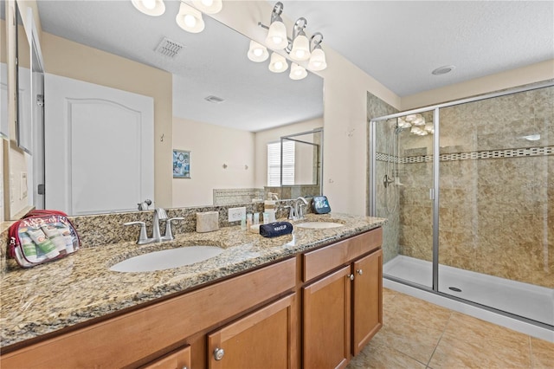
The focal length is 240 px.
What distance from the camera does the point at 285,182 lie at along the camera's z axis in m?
1.84

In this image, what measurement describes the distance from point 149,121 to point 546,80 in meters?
3.57

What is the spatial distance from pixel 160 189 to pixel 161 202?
0.07m

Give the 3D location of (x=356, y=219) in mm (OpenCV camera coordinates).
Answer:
(590, 261, 1764)

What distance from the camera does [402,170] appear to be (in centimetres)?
320

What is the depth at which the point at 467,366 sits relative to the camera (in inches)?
59.2

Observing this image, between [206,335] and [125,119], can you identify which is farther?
[125,119]

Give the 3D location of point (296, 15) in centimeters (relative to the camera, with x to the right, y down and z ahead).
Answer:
(15, -130, 182)

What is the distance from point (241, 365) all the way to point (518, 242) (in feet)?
10.3

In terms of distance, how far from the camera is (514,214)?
250cm

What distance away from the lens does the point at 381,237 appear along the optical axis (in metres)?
1.70

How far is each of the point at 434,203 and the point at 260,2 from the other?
2455mm

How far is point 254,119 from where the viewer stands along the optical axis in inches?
62.5

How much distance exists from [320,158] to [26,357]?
6.45 ft

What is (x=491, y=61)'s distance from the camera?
7.82 ft

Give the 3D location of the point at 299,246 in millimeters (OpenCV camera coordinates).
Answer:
(94, 265, 1013)

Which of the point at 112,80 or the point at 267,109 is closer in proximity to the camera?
the point at 112,80

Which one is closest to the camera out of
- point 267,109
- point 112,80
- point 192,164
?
point 112,80

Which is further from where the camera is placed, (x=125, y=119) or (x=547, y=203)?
(x=547, y=203)

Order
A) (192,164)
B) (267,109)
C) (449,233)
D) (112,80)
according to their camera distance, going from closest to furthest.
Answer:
(112,80) → (192,164) → (267,109) → (449,233)

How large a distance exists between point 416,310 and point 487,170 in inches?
69.9

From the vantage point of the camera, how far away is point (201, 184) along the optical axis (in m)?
1.33

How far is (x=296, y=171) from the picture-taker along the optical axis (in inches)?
76.6
